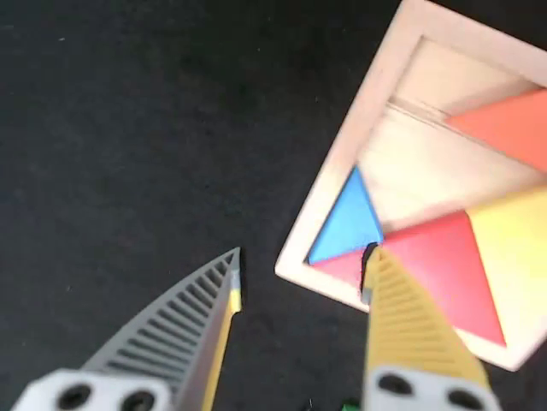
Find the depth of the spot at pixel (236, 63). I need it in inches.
6.0 inches
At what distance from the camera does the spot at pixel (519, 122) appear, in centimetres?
13.9 centimetres
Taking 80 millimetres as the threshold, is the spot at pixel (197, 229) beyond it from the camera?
yes
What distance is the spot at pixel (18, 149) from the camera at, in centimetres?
18.0 centimetres
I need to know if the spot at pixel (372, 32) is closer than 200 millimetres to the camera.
yes
